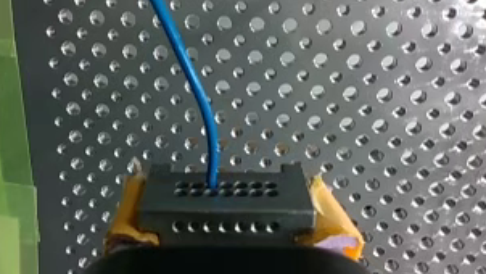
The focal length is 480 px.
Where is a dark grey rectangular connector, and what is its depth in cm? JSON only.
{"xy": [256, 211], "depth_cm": 11.1}
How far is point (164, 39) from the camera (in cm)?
30.3
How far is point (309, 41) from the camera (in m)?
0.295
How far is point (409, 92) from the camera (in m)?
0.297
